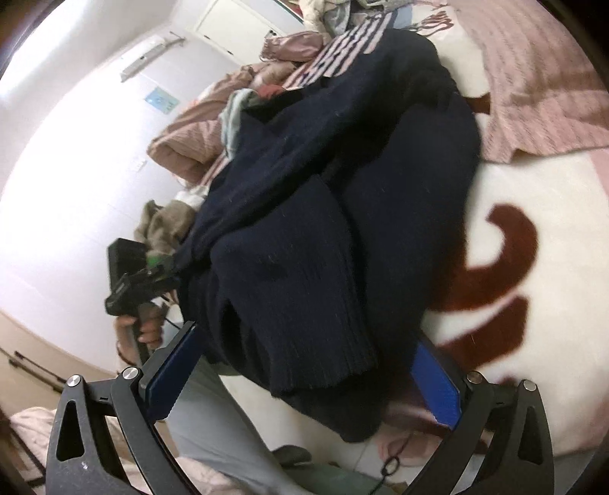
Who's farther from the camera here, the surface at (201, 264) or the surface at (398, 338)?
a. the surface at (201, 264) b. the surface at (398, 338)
a
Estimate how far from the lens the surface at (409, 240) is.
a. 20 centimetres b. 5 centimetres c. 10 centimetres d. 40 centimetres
c
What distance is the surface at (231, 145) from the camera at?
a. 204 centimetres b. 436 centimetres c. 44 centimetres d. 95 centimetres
c
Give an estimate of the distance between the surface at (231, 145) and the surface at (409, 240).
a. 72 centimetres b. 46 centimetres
b
